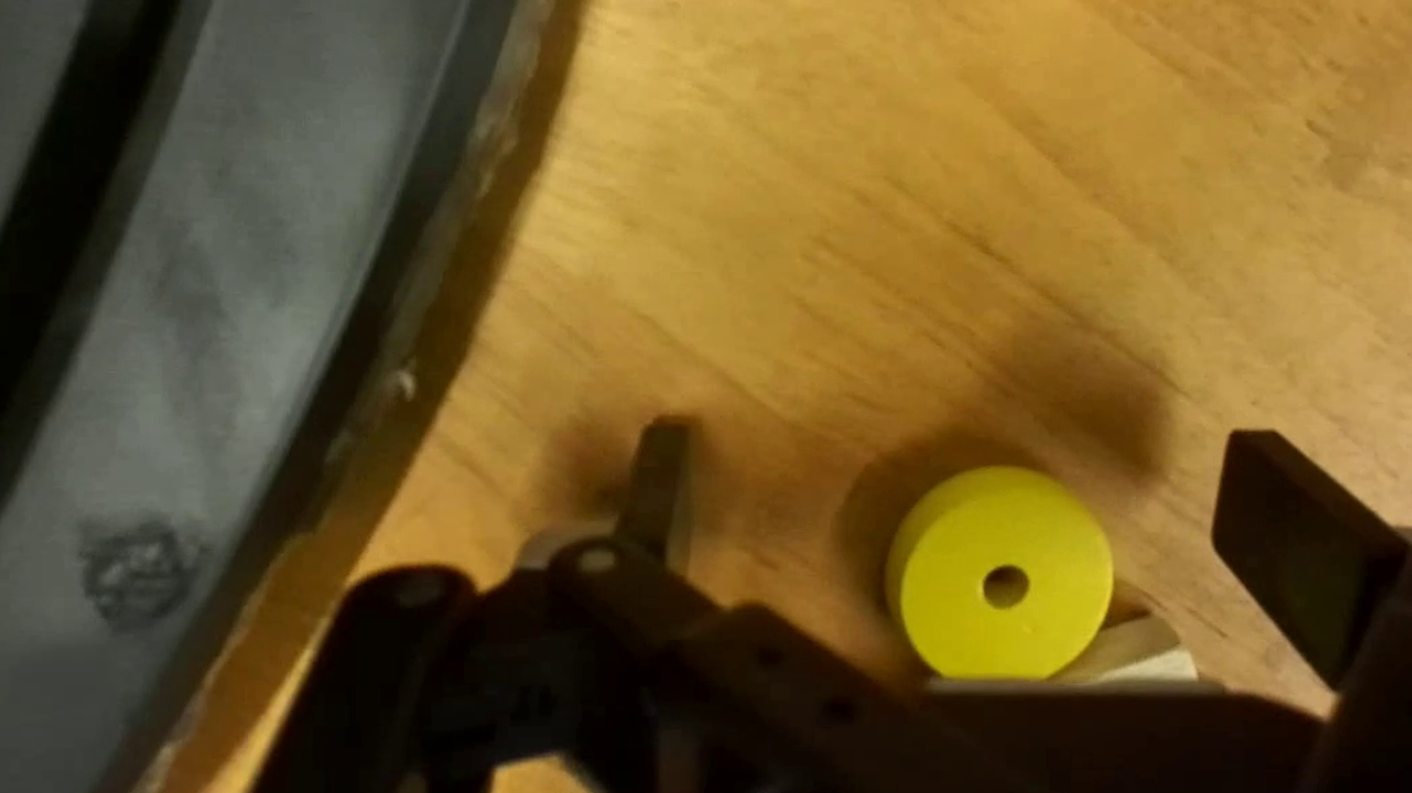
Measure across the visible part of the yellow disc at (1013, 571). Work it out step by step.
Actual size ≈ 3.7 cm
Edges: (885, 570), (1113, 573)
Apparent size = √((1113 − 885)² + (573 − 570)²) = 228 px
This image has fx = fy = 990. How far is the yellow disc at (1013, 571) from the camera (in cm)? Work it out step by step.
Depth = focal length × actual size / apparent size = 990 × 3.7 / 228 = 16.1 cm
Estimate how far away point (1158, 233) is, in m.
0.162
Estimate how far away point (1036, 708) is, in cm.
9.4
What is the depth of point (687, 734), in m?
0.093
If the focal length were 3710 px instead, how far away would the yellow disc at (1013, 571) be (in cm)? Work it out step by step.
Depth = focal length × actual size / apparent size = 3710 × 3.7 / 228 = 60.2 cm
